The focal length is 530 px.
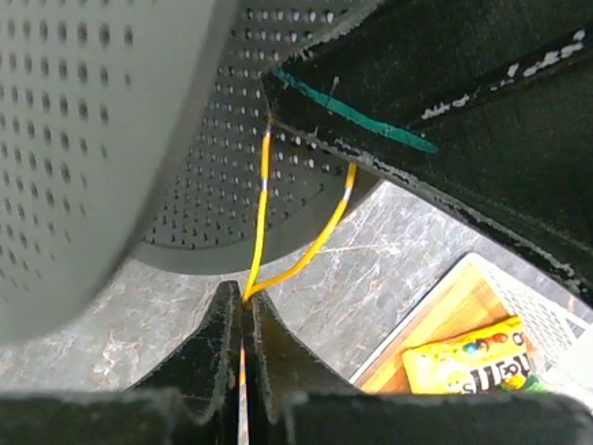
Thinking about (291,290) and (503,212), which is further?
(291,290)

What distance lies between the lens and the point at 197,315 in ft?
0.382

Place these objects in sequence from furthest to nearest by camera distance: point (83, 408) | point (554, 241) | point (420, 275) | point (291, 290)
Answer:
point (420, 275)
point (291, 290)
point (554, 241)
point (83, 408)

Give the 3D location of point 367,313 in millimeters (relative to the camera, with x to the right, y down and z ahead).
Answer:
(54, 70, 414)

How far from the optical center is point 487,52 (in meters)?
0.090

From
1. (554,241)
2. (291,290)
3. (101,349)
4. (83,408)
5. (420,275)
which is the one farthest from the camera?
(420,275)

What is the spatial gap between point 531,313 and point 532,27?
0.401 meters

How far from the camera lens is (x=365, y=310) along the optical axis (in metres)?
0.411

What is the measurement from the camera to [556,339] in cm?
44.3

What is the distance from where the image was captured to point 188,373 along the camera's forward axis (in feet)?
0.280

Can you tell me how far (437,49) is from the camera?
0.315 feet

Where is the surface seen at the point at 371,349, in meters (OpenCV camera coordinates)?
(0.061, 0.102, 0.435)

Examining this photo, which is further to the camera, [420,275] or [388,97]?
[420,275]

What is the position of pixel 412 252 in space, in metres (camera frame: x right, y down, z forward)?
(0.087, 0.023, 0.410)

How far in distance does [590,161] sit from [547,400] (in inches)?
2.35

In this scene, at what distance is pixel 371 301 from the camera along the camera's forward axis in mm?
410

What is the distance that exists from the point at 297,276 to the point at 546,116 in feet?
0.926

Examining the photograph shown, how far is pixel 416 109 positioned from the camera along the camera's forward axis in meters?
0.100

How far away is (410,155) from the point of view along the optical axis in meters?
0.102

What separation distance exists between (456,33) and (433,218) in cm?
32.3

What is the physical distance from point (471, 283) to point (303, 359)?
1.240ft

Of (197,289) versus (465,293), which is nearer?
(197,289)

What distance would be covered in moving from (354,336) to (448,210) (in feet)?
1.093
